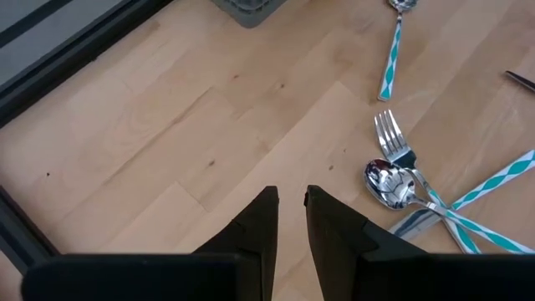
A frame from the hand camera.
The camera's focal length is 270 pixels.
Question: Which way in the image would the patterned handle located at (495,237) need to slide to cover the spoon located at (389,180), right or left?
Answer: left

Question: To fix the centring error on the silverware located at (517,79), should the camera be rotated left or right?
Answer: right

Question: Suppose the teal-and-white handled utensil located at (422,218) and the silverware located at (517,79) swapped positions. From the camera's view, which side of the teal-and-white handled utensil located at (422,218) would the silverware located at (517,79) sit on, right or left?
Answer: left

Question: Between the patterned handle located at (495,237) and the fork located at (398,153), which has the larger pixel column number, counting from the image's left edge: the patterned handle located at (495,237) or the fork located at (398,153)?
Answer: the patterned handle

